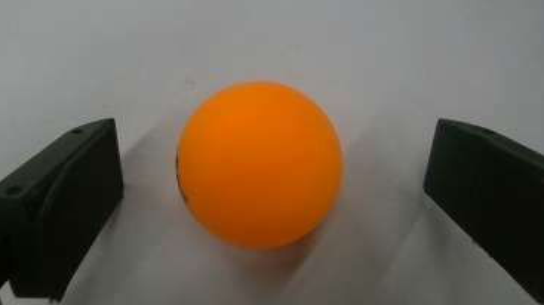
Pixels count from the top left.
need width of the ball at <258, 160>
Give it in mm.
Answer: Best guess: 37 mm.
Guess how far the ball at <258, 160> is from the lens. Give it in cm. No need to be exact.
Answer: Close to 7 cm.
